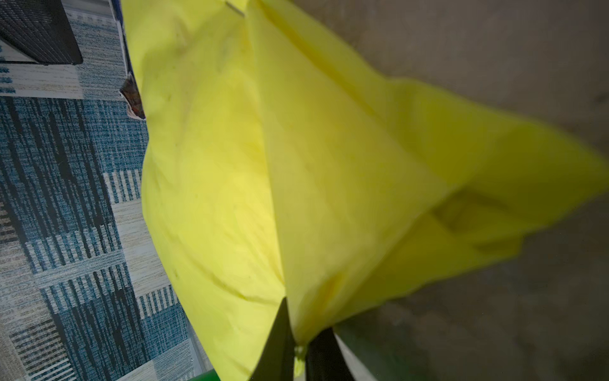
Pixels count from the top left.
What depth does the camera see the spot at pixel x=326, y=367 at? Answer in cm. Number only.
5.9
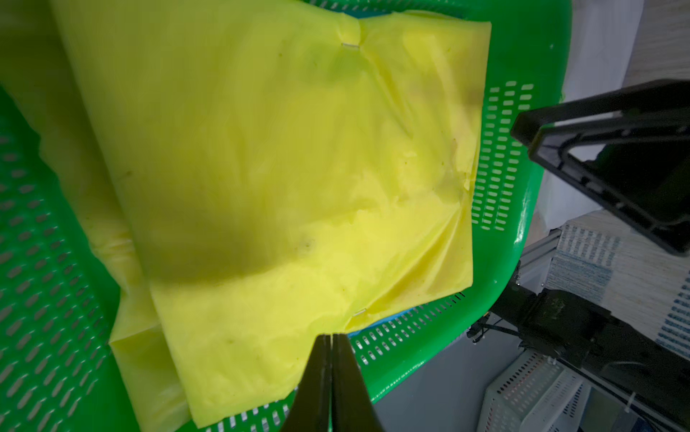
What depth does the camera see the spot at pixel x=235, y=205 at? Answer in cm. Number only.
11.5
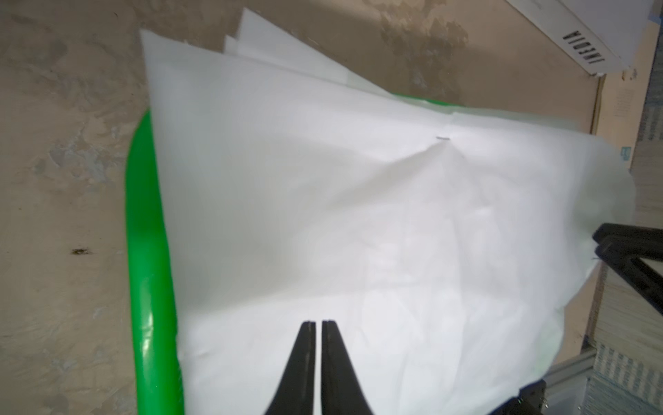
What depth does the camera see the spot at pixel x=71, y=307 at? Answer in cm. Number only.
18.9
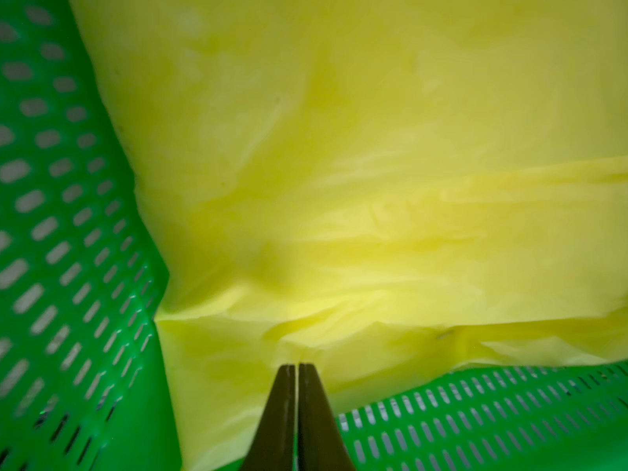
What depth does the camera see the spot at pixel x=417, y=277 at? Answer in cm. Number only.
11.7
